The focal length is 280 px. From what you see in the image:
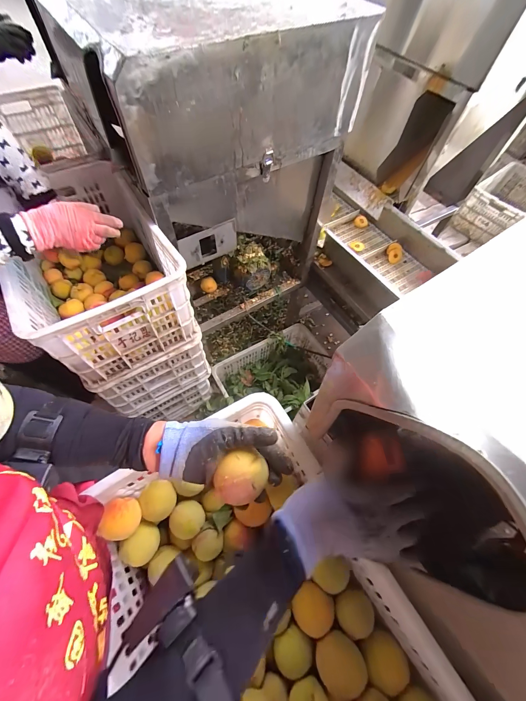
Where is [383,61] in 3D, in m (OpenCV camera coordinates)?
(0.574, -1.396, 1.325)

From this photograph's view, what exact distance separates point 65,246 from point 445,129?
1.424 m

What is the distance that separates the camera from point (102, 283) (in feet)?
2.754

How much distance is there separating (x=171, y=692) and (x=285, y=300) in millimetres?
1731

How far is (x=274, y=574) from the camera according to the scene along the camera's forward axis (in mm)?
277

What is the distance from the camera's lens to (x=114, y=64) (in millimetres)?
431

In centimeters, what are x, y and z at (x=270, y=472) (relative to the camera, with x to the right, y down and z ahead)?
(0.8, 15.6, 36.2)

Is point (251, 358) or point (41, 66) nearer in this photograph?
point (41, 66)

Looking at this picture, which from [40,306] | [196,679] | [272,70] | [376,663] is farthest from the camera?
[40,306]

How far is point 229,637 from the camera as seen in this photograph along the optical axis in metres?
0.248

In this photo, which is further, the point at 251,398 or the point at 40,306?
the point at 40,306

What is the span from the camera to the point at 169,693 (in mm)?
218

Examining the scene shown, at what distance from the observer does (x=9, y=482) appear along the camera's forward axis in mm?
205

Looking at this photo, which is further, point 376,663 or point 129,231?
point 129,231

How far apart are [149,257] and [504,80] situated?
1429 millimetres

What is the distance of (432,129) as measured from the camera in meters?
1.196

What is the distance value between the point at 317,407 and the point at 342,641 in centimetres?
39.8

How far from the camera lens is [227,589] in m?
0.271

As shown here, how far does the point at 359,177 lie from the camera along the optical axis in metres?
1.414

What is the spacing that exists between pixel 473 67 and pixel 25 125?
1615 millimetres

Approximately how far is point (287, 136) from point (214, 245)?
0.358 meters

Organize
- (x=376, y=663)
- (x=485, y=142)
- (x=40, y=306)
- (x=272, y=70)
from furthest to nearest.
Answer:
(x=485, y=142)
(x=40, y=306)
(x=272, y=70)
(x=376, y=663)

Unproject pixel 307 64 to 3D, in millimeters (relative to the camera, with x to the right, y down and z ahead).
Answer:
(95, -628, 599)
